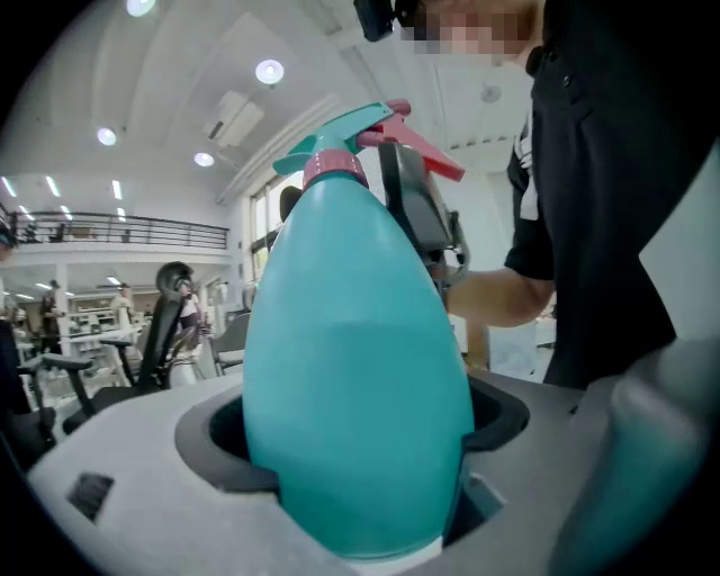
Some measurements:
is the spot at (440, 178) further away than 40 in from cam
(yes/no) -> Yes.
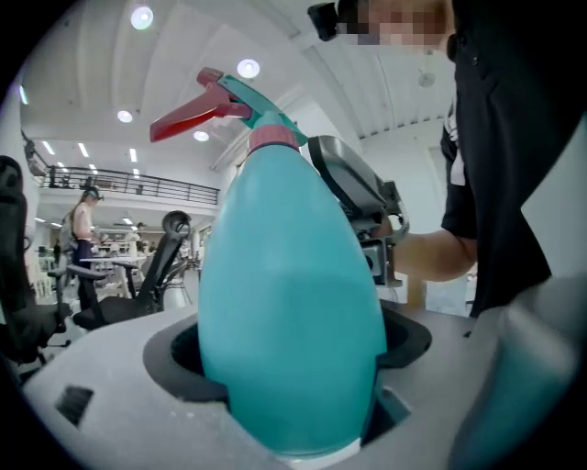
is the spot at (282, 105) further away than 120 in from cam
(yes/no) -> No.
